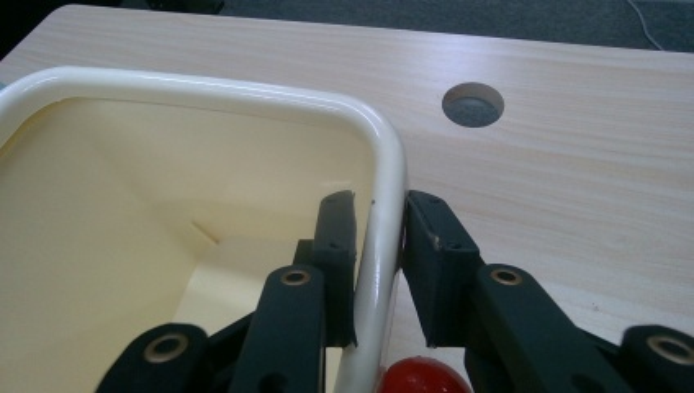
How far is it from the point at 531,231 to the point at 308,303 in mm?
222

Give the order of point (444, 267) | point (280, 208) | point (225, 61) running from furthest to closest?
point (225, 61)
point (280, 208)
point (444, 267)

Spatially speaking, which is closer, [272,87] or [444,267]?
[444,267]

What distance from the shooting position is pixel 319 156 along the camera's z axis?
0.154 m

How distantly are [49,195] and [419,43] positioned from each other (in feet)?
1.018

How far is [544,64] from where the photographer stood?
0.306 meters

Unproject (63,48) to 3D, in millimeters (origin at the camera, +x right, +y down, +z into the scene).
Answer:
(-339, -177, 422)

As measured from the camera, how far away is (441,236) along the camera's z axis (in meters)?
0.077

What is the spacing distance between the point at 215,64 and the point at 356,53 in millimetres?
148

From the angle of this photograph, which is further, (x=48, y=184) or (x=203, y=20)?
(x=203, y=20)

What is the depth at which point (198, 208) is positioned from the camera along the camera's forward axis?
224 mm

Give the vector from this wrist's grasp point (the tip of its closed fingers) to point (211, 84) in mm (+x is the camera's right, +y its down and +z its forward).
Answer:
(-55, -45, 9)

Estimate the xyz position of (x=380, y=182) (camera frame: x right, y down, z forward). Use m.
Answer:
(0.009, -0.004, 0.096)

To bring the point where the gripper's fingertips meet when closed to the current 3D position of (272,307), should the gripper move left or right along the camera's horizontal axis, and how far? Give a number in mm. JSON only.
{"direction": "left", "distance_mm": 21}

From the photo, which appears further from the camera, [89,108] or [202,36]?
[202,36]

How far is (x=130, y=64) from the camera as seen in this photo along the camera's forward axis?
15.35 inches

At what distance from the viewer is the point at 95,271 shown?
18.3 centimetres

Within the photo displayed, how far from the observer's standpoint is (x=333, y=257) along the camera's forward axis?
73 mm

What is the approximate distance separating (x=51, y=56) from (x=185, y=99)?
1.424 feet

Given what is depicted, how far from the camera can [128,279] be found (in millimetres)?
201

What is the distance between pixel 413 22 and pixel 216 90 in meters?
1.354

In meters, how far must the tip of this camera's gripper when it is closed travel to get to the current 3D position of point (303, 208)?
0.093

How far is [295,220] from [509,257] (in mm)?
142

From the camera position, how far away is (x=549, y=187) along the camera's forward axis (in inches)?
9.96

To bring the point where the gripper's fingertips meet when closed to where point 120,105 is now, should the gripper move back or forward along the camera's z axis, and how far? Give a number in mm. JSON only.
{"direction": "forward", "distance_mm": 42}

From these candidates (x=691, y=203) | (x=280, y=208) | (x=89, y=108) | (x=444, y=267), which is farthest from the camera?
(x=691, y=203)

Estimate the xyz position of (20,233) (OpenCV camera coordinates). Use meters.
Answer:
(-0.132, 0.015, 0.143)
